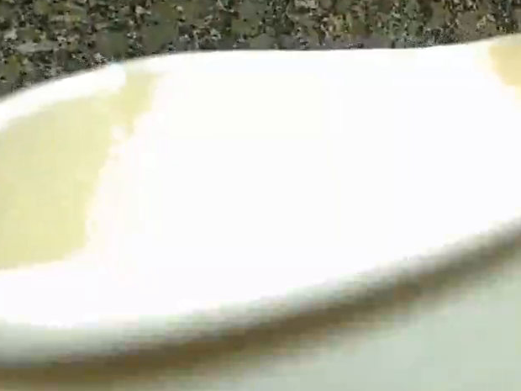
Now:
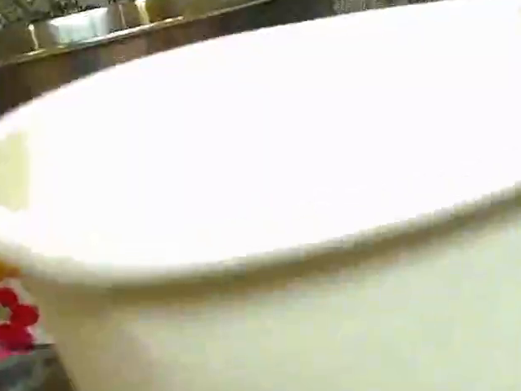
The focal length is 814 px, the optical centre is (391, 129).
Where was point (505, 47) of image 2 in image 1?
moved
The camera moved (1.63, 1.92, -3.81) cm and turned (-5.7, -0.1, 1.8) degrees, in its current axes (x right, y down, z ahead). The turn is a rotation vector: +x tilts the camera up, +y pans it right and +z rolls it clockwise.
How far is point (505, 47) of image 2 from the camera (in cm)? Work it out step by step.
In image 1: it moved, so can't triangulate
Depth ~ 12.3 cm
